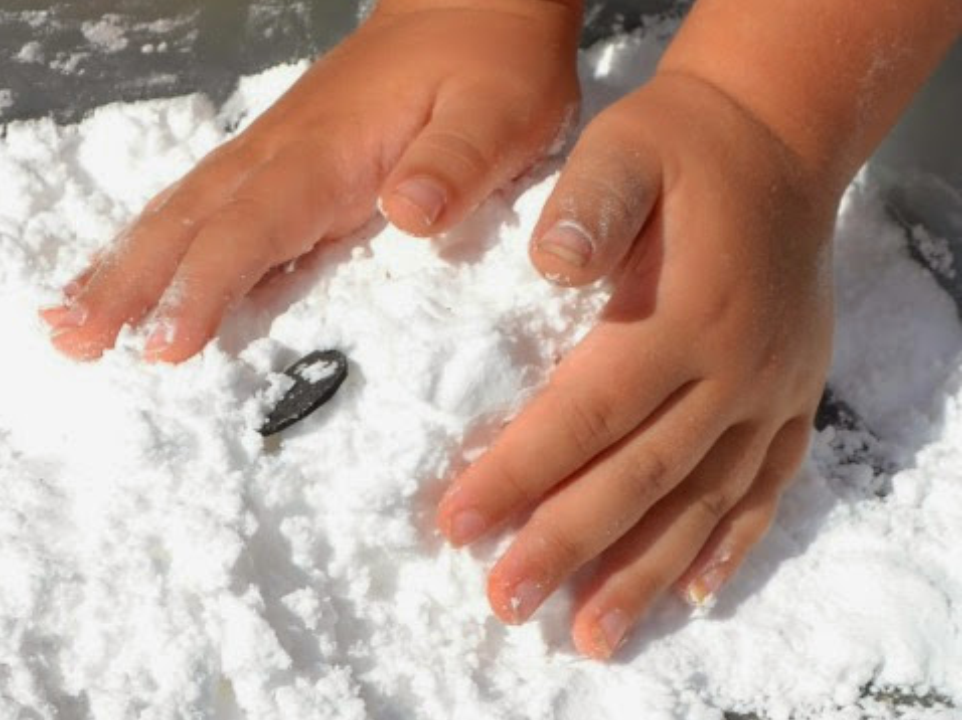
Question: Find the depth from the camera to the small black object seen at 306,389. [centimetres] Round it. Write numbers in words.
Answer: Forty-one centimetres.

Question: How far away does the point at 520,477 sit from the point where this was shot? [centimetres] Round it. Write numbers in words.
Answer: Forty-one centimetres.

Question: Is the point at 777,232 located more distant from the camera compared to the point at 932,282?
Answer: No.

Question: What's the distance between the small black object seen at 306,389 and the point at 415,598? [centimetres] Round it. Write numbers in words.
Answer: Four centimetres.

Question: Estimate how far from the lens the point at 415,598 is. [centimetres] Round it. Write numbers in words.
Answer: Forty-one centimetres.

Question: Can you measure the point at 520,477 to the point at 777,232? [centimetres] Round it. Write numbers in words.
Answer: Seven centimetres.

